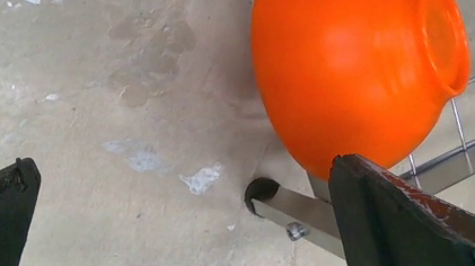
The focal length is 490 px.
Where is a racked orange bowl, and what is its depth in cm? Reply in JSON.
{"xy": [343, 68], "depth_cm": 17.9}
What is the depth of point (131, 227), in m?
0.270
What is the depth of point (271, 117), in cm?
19.6
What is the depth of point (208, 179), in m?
0.284
